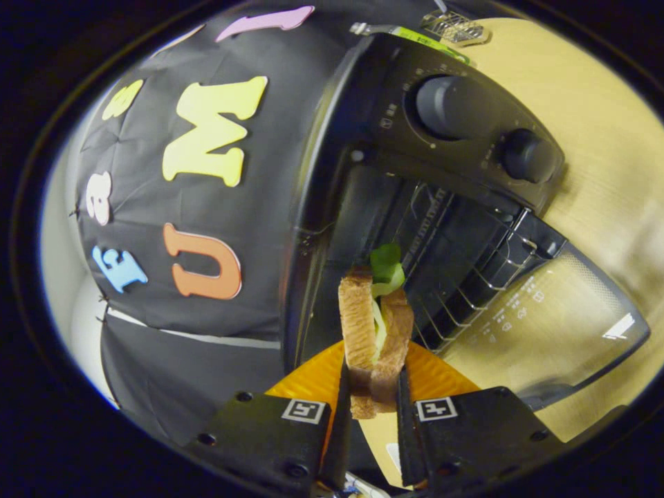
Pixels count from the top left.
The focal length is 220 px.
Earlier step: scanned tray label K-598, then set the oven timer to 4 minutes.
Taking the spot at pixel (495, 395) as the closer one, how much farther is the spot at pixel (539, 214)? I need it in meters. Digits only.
0.07
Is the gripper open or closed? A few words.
Closed around the sandwich
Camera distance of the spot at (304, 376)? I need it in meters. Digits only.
0.09
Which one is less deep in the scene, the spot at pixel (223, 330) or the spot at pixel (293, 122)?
spot at pixel (293, 122)
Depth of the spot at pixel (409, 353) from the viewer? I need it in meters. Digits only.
0.10
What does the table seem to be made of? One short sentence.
The table seems to be made of light wood.
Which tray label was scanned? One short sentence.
The scanned tray label was K-598.
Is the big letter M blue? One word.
No
